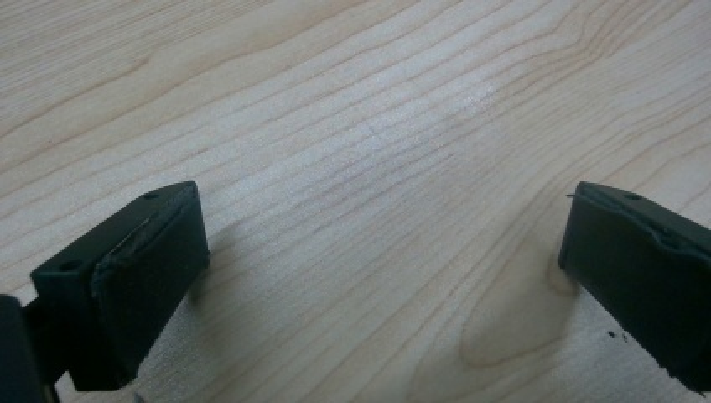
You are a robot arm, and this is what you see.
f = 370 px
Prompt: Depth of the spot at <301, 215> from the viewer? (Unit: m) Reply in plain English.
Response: Close to 0.103 metres.

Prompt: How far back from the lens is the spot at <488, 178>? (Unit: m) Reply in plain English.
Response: I'd say 0.107 metres.

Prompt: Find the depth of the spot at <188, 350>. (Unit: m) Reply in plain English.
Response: Looks like 0.090 metres.

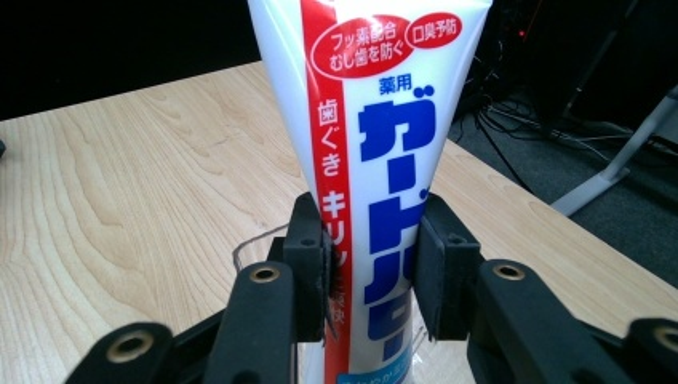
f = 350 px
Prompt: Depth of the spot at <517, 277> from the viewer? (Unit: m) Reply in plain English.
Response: Close to 0.066 metres.

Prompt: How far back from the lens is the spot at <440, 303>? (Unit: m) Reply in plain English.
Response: I'd say 0.076 metres.

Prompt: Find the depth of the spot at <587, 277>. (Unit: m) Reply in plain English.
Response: Looks like 0.284 metres.

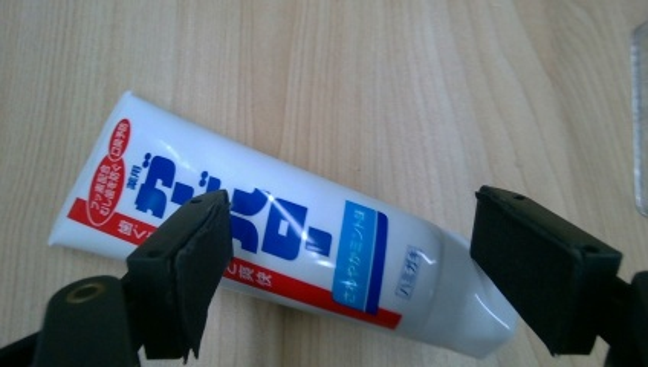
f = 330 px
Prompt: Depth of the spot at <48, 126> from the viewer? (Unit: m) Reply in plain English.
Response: Close to 0.132 metres.

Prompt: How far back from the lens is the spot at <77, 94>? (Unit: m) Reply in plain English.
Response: I'd say 0.135 metres.

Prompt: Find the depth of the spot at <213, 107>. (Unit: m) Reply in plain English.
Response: Looks like 0.140 metres.

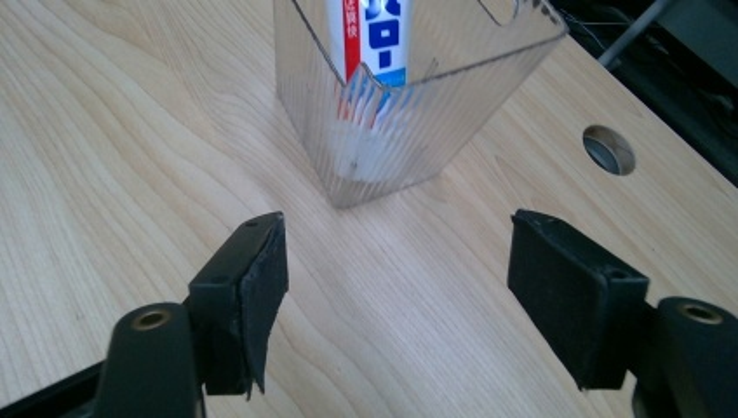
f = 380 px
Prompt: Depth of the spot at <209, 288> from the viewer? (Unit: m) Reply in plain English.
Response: Close to 0.065 metres.

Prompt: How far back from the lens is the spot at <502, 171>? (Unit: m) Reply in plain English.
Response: I'd say 0.267 metres.

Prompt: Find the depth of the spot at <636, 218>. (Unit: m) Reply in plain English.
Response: Looks like 0.279 metres.

